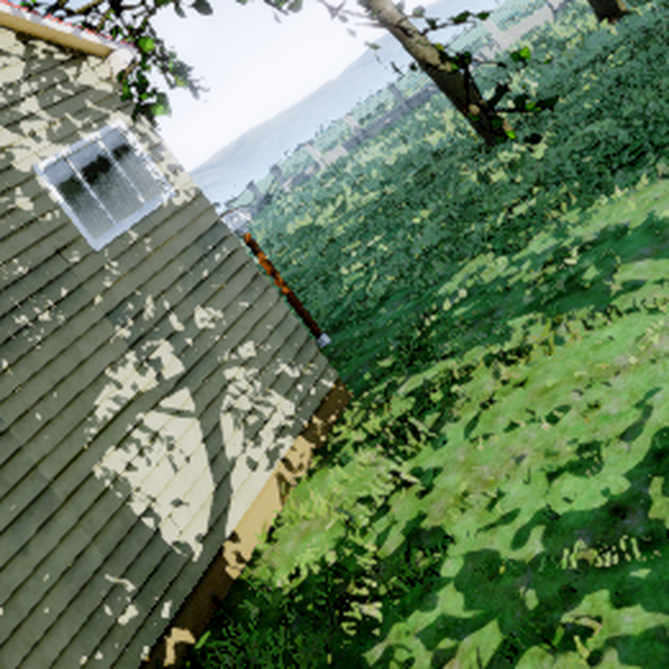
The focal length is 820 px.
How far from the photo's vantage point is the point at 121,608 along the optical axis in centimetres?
900

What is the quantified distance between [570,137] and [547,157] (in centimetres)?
92

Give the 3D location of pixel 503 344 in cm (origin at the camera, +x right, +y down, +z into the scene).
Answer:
(208, 3, 1135)

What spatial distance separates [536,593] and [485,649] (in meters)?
0.58

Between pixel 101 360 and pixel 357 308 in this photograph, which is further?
pixel 357 308

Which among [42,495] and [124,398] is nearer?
[42,495]

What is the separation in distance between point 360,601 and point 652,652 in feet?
9.85

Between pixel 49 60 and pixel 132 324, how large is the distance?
4.06 metres

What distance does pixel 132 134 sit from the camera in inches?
455

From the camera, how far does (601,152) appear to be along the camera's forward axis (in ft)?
51.9

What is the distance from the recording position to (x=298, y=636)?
8111 millimetres

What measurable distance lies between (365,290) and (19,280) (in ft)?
33.3

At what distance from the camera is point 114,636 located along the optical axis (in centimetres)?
884

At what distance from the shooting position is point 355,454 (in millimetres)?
11270

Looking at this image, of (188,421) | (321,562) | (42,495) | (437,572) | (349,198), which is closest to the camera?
(437,572)

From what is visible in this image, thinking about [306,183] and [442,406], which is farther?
[306,183]

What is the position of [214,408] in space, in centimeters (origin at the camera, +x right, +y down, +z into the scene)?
(-162, 92, 1095)

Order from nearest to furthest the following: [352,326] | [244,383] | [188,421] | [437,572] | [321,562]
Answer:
[437,572], [321,562], [188,421], [244,383], [352,326]

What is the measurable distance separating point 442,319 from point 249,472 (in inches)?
164

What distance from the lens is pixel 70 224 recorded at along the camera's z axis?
33.3 feet

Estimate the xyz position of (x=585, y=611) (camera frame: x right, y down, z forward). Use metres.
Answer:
(1.65, 1.83, 6.56)

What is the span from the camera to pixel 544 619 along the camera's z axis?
6734 millimetres

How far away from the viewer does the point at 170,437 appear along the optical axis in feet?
33.6
